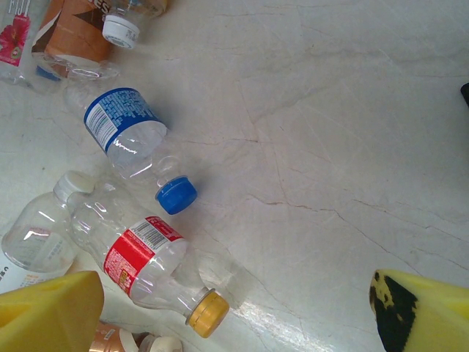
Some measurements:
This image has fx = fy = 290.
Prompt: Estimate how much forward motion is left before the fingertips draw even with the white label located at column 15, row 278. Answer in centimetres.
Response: 11.9 cm

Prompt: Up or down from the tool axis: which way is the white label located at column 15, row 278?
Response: down

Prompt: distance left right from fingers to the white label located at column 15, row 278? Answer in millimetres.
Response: 193 mm to the left

